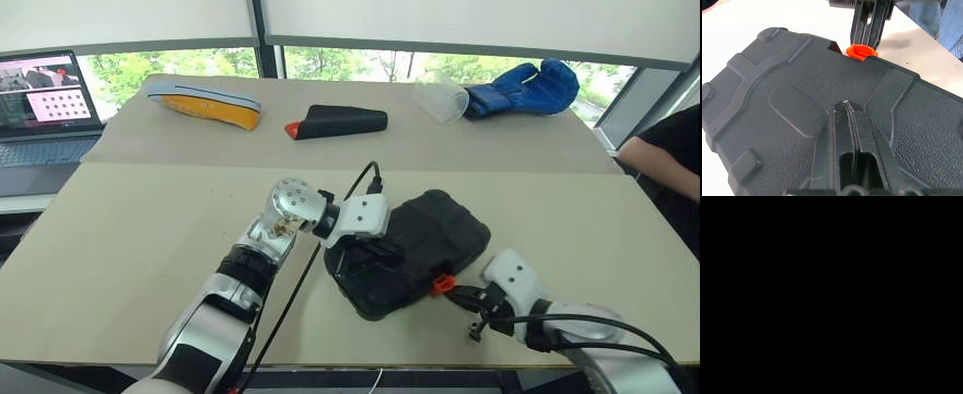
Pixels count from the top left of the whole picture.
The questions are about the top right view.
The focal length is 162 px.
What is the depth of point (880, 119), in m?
0.097
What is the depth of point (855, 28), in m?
0.162
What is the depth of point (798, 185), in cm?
8.9
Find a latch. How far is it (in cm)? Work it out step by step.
Position in the image: (861, 51)
Opposite edges: (846, 50), (877, 55)
Span in pixels = √((877 − 846)² + (55 − 50)²) = 31 px
Actual span ≈ 2.7 cm
Distance = focal length × actual span ÷ span in pixels = 162 × 2.7 ÷ 31 = 14.1 cm
